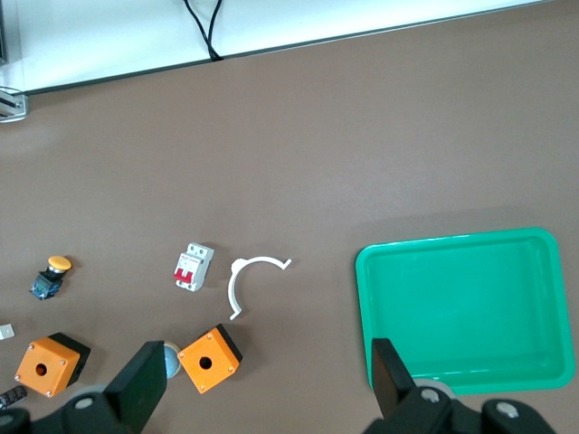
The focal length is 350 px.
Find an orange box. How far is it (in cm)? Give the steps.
Position in the image: (210, 361)
Endpoints: (187, 374), (233, 344)
Span in the image = sqrt((233 - 187)**2 + (374 - 344)**2) = 55 px
True span ~ 8.9 cm
Depth = focal length * true span / span in the image = 350 * 8.9 / 55 = 56.6 cm
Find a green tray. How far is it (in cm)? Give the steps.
Position in the image: (469, 306)
Endpoints: (456, 235), (473, 392)
Span in the image = sqrt((473 - 456)**2 + (392 - 235)**2) = 158 px
True span ~ 26.8 cm
Depth = focal length * true span / span in the image = 350 * 26.8 / 158 = 59.4 cm
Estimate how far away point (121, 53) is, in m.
0.681
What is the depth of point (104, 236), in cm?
67.3
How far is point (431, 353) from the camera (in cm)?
60.8
